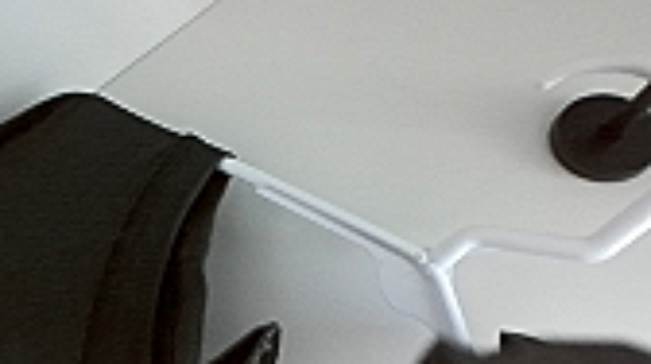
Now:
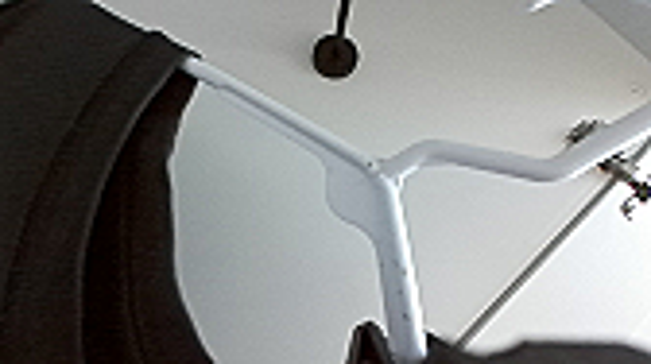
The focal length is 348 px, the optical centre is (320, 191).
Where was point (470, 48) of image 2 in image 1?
out of view
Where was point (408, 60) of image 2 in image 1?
out of view
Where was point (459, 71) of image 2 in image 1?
out of view
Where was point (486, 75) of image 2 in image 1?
out of view
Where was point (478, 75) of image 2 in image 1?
out of view
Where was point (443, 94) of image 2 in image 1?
out of view
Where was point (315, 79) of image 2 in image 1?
[534, 162]
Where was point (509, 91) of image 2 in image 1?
out of view
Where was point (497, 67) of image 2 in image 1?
out of view
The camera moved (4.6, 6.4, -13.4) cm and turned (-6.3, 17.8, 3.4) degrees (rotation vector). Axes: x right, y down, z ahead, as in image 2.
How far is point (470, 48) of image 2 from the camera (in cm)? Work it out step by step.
Same point in image 1: out of view, so can't triangulate
Depth by eye ~ 30.6 cm
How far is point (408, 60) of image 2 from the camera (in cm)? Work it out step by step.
Same point in image 1: out of view, so can't triangulate
Depth by eye ~ 30.3 cm
